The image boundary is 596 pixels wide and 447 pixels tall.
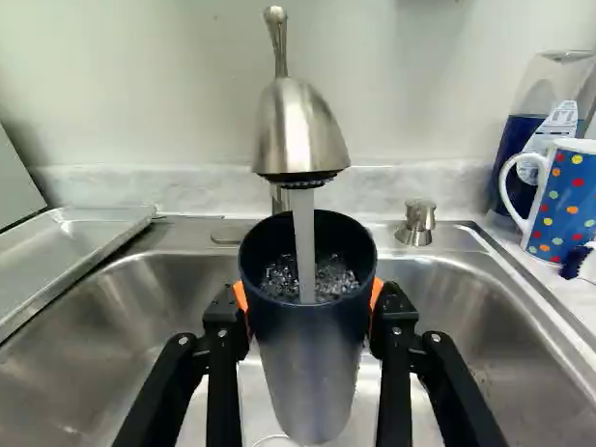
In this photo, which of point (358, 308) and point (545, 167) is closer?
point (358, 308)

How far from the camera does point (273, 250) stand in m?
0.160

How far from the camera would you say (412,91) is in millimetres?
355

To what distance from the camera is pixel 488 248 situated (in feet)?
1.036

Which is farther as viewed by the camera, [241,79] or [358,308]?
[241,79]

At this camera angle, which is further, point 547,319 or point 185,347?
point 547,319

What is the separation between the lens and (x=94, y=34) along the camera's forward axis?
1.199 ft

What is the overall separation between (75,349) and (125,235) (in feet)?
0.524

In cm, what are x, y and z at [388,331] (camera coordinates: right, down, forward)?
(4.8, 5.7, 11.7)

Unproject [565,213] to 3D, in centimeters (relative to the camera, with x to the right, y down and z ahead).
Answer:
(31.6, -1.2, 25.1)

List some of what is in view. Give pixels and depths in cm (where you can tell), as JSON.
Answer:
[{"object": "drain", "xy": [277, 445]}, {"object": "falling water", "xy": [304, 242]}, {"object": "tap", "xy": [298, 135], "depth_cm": 11.3}, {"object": "soap pump", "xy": [415, 224], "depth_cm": 33.0}, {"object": "cup", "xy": [306, 377], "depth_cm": 11.8}, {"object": "tray", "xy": [62, 248], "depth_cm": 39.3}]

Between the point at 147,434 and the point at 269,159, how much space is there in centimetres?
11.9

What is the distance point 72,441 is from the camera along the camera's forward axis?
266mm

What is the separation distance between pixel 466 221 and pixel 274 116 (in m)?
0.404

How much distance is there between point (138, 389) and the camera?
1.156 feet

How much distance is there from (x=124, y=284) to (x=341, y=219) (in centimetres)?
36.2

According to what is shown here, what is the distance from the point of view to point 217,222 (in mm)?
432

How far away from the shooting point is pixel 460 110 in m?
0.359
